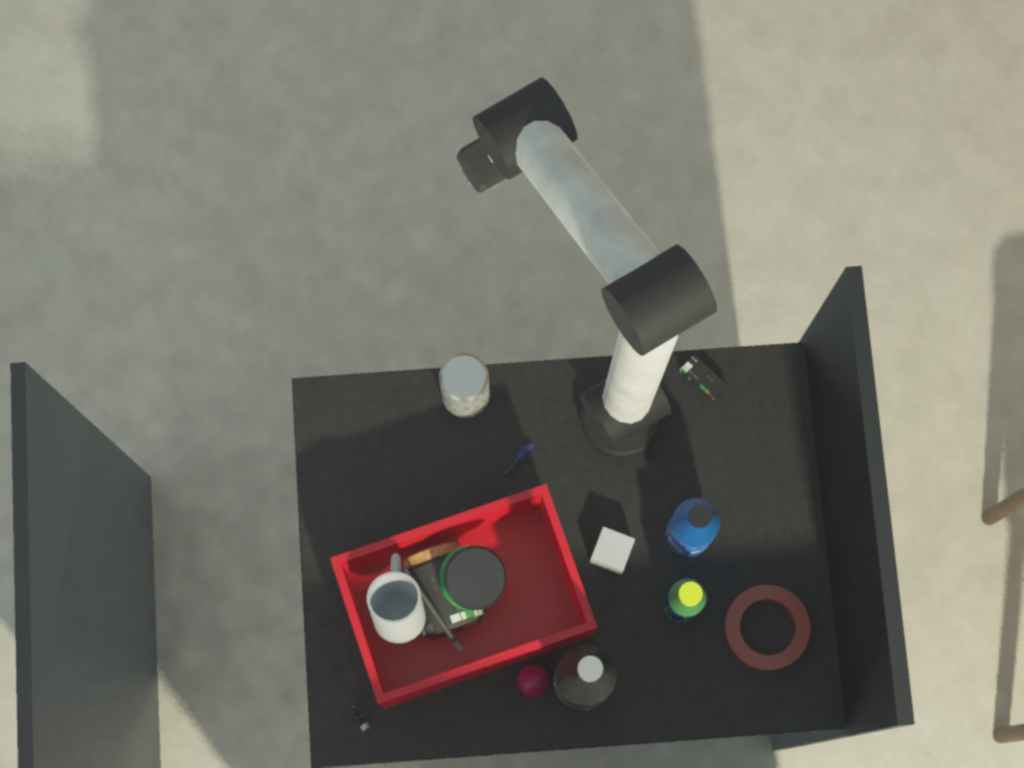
direct distance the can near (473, 577)–the bottle near (692, 527):
0.29 meters
distance the block near (612, 550) to point (522, 602):
0.14 meters
point (509, 529) to point (684, 339) dist:
0.94 meters
distance camera to the bottle near (692, 527):
2.51 meters
estimated depth of the can near (473, 577):
2.52 meters
